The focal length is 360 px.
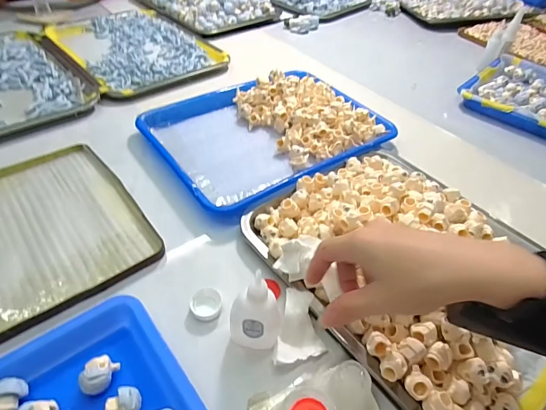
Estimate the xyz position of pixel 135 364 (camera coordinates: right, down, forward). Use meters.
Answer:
(-0.117, 0.136, 0.309)

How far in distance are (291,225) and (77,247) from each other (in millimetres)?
233

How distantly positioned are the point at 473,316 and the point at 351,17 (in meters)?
0.914

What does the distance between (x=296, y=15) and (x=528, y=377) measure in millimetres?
869

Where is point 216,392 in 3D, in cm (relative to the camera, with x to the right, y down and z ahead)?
(-4.7, 15.7, 30.4)

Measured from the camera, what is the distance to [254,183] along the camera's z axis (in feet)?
1.573

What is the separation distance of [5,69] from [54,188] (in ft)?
1.145

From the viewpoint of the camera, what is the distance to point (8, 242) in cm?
39.4

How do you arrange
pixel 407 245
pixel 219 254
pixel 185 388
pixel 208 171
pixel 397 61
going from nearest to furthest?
pixel 407 245 → pixel 185 388 → pixel 219 254 → pixel 208 171 → pixel 397 61

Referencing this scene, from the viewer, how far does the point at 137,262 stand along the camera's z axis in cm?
37.5

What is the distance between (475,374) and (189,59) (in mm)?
675

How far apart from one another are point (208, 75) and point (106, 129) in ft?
0.797

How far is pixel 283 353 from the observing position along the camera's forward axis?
1.047 feet

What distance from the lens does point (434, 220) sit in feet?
1.249

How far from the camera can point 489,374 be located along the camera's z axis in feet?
0.968

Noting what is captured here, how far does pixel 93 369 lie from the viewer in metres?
0.284

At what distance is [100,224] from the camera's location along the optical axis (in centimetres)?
41.0

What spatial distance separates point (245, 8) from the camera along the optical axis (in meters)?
0.882

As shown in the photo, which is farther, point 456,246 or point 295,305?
point 295,305

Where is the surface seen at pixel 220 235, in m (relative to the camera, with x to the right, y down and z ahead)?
(-0.061, 0.035, 0.420)

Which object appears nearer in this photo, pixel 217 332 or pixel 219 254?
pixel 217 332

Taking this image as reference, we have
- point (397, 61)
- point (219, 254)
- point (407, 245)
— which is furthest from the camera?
point (397, 61)

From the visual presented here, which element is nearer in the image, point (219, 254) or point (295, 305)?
point (295, 305)
